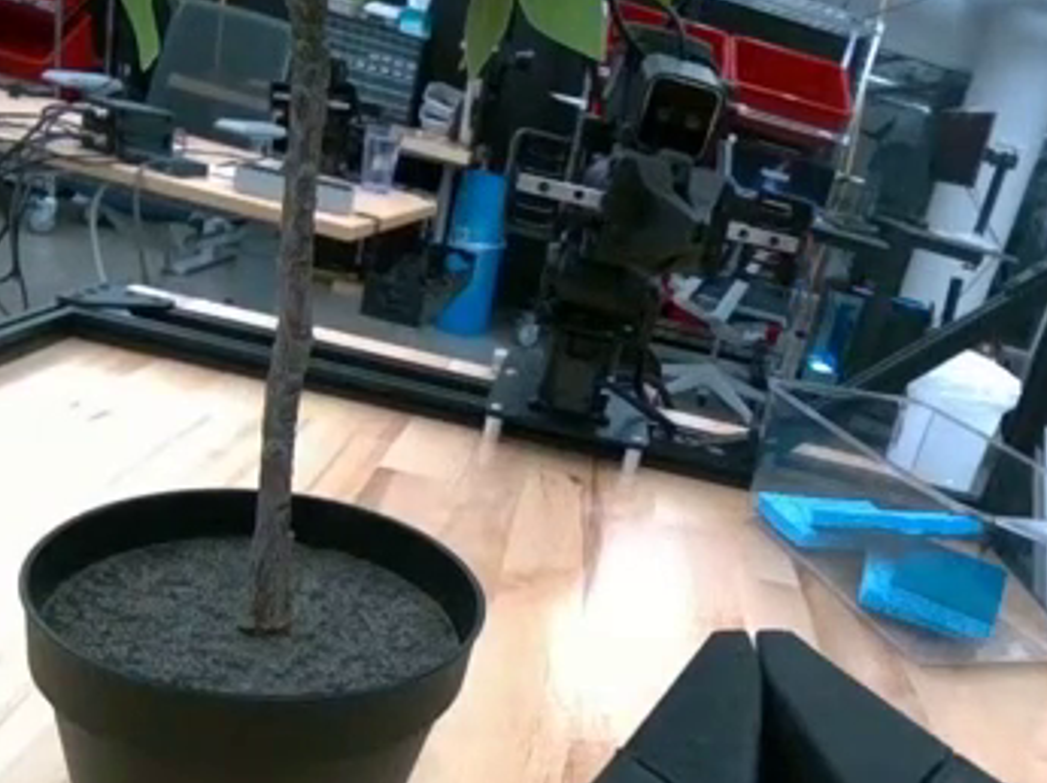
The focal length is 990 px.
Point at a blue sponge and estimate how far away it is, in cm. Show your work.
Position in the image: (936, 590)
Edge pixels: (863, 571), (998, 605)
Apparent span = sqrt((998 - 863)**2 + (605 - 571)**2) = 139 px
Physical span ~ 8.4 cm
Distance from the camera = focal length * physical span / apparent span = 990 * 8.4 / 139 = 59.8 cm
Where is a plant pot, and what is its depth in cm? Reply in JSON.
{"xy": [220, 778], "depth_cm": 23.5}
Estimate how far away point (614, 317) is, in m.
0.732
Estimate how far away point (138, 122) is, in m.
1.877
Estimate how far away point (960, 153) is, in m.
3.729
